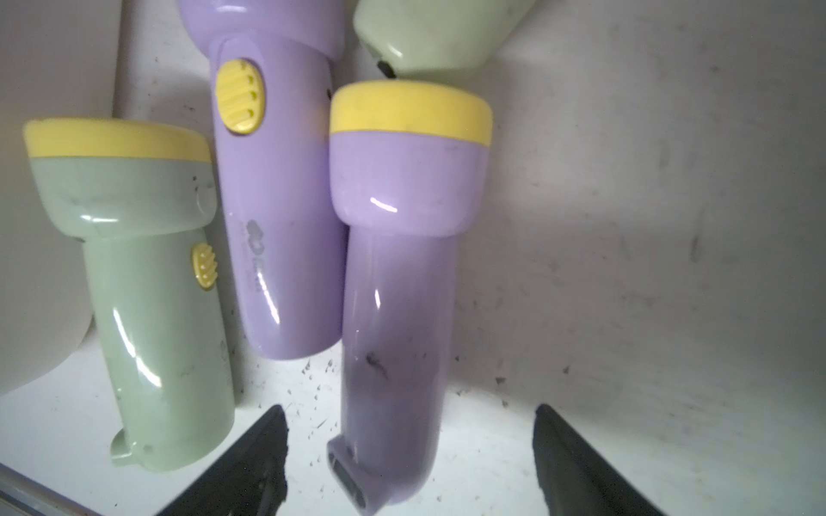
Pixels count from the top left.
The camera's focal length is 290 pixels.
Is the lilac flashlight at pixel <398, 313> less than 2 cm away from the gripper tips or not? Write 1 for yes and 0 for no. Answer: 0
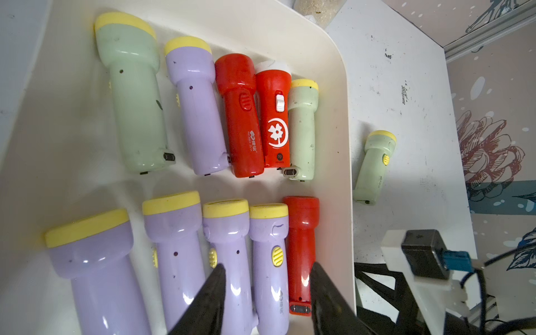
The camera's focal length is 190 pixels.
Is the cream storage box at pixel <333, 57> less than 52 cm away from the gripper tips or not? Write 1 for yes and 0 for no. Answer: 1
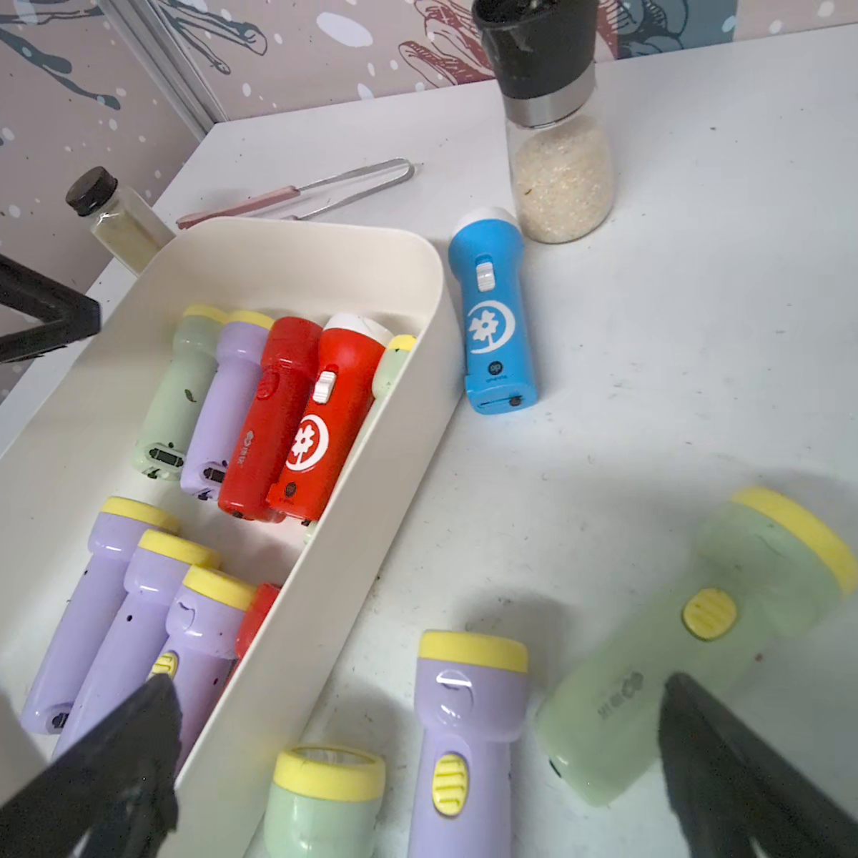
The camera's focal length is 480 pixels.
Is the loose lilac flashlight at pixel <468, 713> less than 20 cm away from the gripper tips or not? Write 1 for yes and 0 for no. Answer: 1
